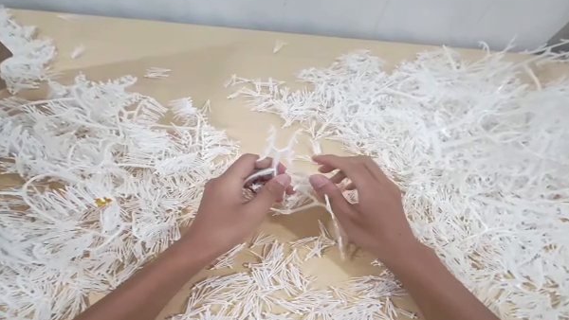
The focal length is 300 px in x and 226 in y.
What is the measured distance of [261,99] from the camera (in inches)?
17.80

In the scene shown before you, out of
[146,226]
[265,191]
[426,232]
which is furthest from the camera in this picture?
[426,232]

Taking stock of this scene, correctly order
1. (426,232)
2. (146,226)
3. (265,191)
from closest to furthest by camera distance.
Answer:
(265,191)
(146,226)
(426,232)

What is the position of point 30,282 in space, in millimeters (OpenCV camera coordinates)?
(-255, 158, 260)

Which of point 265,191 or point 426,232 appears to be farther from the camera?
point 426,232

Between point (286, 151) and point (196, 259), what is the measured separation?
14.7cm

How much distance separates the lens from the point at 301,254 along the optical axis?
305mm

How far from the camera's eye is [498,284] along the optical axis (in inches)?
11.96

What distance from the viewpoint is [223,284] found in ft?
0.90

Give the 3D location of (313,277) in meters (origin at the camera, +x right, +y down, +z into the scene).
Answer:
(0.031, 0.161, 0.288)

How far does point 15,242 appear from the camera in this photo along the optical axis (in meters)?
0.27

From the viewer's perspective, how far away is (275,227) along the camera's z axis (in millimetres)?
324

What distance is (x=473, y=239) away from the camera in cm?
33.3

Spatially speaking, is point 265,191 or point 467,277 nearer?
point 265,191

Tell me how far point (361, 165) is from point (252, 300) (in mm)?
204

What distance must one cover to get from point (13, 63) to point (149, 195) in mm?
319

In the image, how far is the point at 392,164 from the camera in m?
0.39

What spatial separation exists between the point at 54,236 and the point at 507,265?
488mm

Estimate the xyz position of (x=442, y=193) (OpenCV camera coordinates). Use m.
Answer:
(0.189, 0.054, 0.366)

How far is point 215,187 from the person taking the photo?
25.5 centimetres

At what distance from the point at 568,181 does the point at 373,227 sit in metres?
0.27

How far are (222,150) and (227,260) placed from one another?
181 millimetres
